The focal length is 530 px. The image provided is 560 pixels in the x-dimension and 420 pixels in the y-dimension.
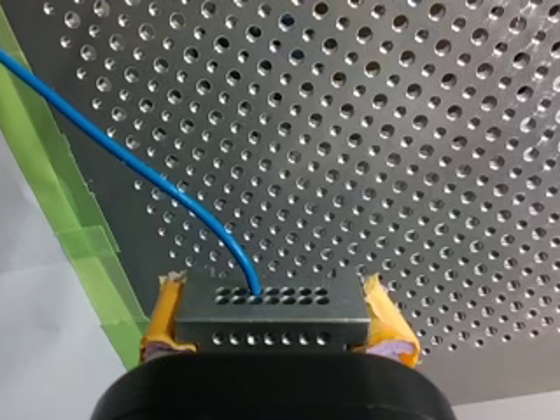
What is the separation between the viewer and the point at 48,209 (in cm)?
38.0

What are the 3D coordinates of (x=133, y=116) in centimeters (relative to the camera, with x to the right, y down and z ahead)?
(-9.4, -6.0, 33.9)

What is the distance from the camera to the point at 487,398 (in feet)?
1.456

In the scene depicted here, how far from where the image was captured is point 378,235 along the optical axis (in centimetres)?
37.2

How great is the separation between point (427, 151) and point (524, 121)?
0.058 meters

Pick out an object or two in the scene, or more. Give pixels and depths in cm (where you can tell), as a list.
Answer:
- perforated desk (429, 158): 34.1 cm
- blue cable (116, 149)
- grey connector (273, 324): 10.9 cm

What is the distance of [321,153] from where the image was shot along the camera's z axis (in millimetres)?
345

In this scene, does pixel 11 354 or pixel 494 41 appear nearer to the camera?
pixel 494 41

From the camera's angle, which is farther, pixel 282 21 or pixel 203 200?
pixel 203 200

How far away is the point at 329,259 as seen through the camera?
38.5cm

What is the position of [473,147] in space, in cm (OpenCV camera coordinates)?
(12.0, -3.9, 33.5)

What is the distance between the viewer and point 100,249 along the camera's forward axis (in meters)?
0.394

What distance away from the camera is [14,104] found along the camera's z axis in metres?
0.340

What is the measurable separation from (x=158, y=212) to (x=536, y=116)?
25.2 cm

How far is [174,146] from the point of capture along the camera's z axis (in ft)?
1.141

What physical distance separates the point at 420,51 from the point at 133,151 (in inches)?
7.50

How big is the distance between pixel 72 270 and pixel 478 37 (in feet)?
1.075

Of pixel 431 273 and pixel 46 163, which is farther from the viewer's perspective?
pixel 431 273
